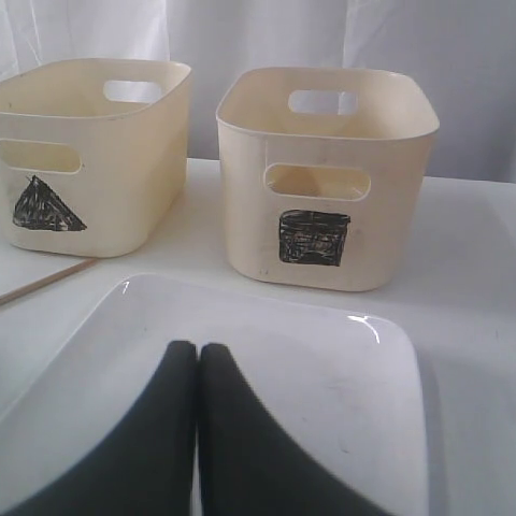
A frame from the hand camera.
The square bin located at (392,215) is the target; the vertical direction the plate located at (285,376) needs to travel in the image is up.
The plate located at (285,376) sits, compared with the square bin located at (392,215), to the left in the photo.
